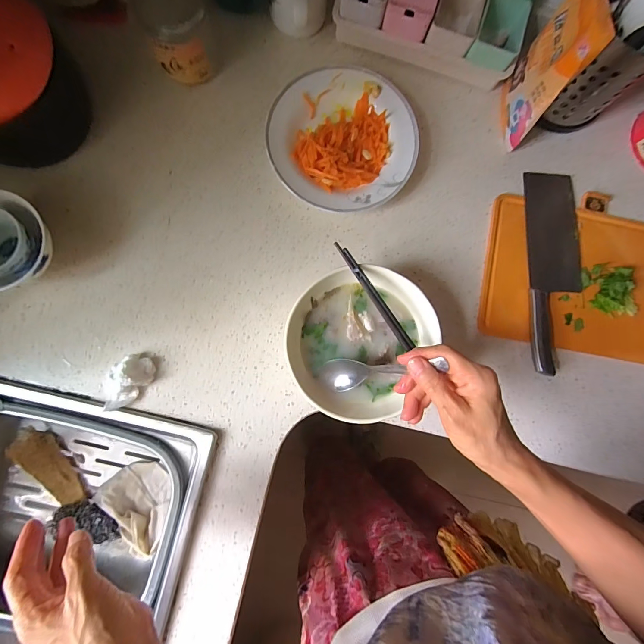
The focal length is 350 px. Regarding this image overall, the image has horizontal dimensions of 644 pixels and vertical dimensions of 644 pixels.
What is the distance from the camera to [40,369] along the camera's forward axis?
1.410 feet

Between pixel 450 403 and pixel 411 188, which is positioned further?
pixel 411 188

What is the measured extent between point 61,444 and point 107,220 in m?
0.340

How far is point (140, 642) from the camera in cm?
26.3

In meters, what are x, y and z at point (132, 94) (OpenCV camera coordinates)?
(-0.255, -0.305, 0.465)

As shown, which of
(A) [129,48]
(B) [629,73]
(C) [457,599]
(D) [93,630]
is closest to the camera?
(D) [93,630]

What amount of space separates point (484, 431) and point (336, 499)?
441mm

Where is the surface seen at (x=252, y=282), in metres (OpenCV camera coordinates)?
(-0.092, -0.052, 0.460)

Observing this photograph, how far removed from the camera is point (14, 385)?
41.7 centimetres

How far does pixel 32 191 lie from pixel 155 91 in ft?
0.671

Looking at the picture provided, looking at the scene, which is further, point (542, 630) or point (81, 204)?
point (81, 204)

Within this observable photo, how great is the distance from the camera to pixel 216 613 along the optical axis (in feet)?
1.381

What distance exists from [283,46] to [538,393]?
0.599 m

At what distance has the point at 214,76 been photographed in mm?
467

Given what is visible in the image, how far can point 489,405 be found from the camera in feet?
0.927

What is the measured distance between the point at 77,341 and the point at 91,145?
25.7cm

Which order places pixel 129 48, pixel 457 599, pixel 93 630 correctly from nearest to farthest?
pixel 93 630, pixel 457 599, pixel 129 48

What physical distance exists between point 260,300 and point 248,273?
0.038 meters

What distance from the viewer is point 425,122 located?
1.621ft

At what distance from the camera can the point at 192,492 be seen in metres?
0.426

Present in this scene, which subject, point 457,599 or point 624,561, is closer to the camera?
point 624,561

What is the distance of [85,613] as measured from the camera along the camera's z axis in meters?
0.253

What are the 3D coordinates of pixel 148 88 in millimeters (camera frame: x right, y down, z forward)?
(-233, -315, 466)
